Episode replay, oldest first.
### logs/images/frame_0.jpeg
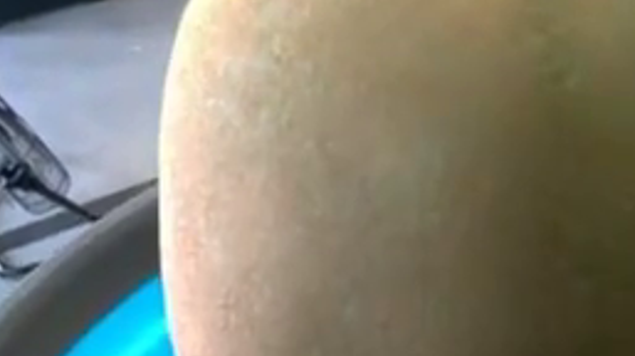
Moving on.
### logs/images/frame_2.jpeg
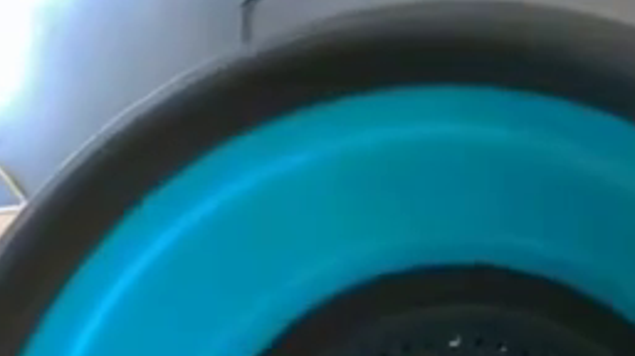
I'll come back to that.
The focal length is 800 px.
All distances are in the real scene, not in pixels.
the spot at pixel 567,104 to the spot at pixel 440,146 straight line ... 3 centimeters.
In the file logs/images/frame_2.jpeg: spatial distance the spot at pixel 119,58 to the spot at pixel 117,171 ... 163 centimeters.
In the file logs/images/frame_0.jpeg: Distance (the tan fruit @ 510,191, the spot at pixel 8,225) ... 193 centimeters.
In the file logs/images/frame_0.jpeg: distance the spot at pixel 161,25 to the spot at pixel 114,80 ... 28 centimeters.
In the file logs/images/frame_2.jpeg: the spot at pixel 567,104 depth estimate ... 15 centimeters.
